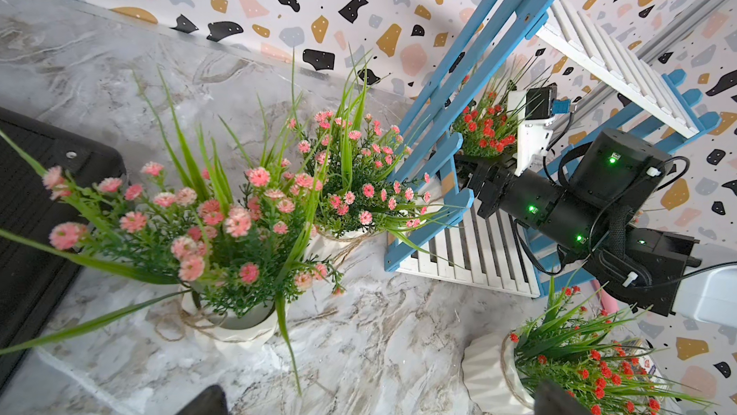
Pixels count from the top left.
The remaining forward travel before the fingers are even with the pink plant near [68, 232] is 0.047 m.
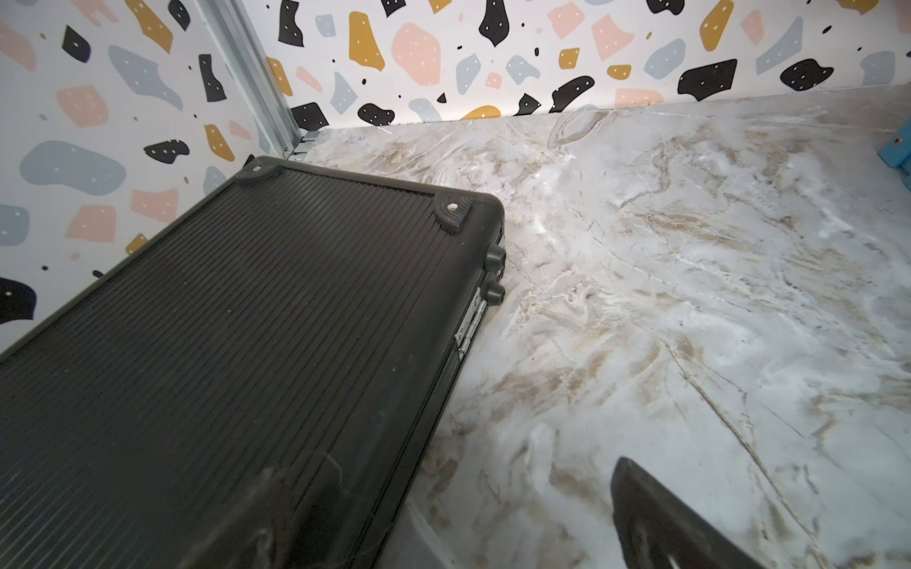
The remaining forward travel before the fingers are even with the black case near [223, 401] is 0.034 m.
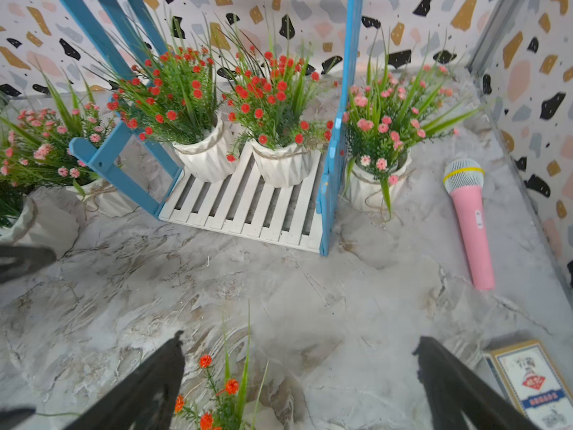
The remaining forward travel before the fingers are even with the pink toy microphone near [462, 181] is 0.264 m.
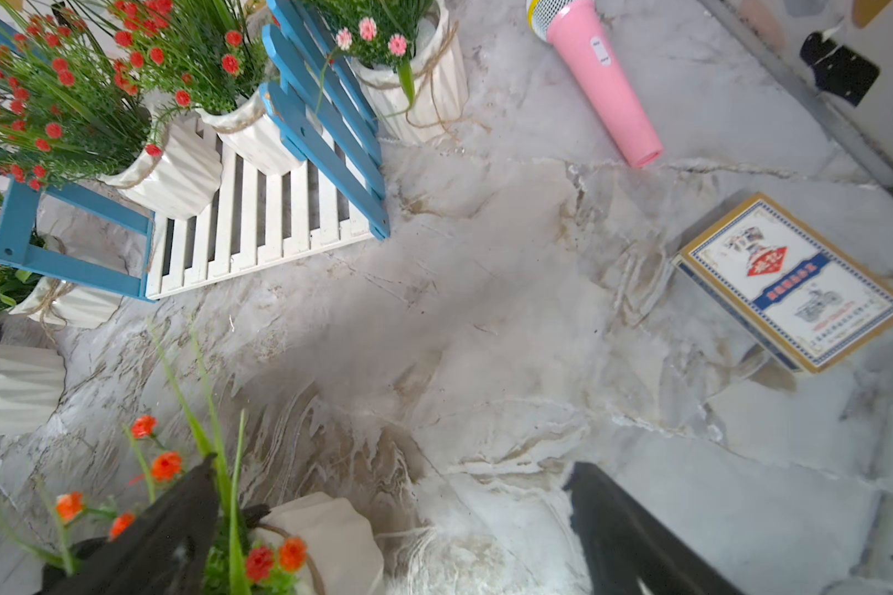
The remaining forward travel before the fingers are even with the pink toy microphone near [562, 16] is 0.285 m.
